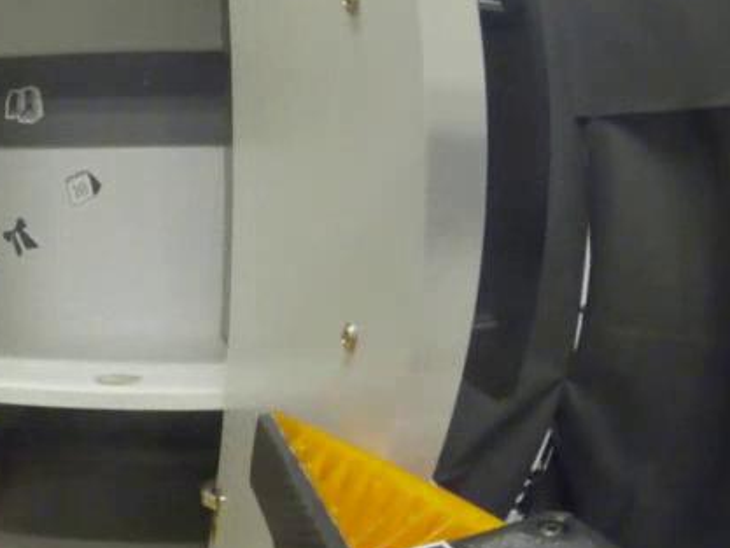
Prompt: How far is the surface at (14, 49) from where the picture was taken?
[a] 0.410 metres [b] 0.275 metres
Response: a

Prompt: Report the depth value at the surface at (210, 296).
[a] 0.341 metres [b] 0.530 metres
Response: b

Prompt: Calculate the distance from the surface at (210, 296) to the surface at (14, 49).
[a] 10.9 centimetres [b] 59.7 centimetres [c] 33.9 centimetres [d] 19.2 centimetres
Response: c

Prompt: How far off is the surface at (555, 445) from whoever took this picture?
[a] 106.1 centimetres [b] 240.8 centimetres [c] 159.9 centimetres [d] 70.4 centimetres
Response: a

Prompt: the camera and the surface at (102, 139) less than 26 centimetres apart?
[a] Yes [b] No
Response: b

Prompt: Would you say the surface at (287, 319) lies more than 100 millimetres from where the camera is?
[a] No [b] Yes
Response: b

